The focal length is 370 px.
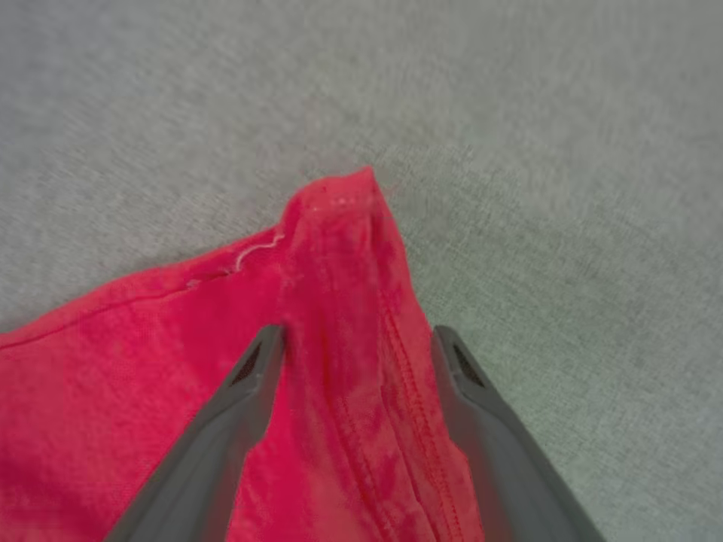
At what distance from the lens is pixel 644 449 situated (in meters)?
0.130

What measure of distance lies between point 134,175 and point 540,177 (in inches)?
5.21

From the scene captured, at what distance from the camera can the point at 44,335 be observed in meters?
0.111

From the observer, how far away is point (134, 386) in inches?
4.41

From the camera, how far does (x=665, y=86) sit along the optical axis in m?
0.133

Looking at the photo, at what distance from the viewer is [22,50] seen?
0.368ft

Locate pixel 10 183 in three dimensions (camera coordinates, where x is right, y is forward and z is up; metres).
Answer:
(-0.113, 0.112, 0.028)

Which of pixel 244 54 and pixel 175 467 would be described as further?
pixel 244 54

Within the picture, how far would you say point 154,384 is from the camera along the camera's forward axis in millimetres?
112

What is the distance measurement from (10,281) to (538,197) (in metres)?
0.175

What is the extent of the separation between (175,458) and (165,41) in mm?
124

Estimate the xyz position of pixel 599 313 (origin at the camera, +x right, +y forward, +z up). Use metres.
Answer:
(0.080, 0.127, -0.014)

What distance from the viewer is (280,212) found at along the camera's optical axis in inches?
4.64

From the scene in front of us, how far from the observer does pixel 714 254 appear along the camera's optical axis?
132 millimetres

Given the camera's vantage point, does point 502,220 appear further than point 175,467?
Yes

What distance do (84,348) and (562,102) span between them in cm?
17.6

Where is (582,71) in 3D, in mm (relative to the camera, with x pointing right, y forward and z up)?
(77, 129, 70)

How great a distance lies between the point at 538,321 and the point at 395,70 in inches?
3.77

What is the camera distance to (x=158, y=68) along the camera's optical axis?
115 millimetres

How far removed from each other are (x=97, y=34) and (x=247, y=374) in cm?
12.1
